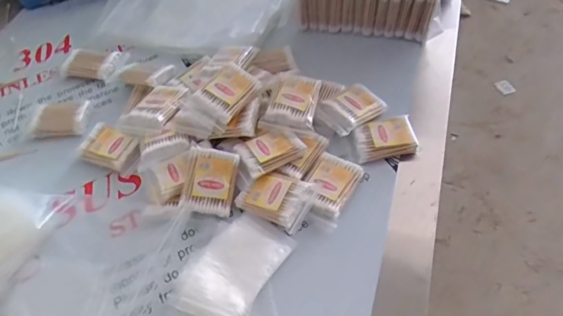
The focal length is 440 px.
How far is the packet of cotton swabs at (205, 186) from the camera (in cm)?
49.2
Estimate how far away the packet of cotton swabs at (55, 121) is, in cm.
58.8
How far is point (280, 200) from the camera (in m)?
0.48
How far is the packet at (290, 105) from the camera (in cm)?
55.0
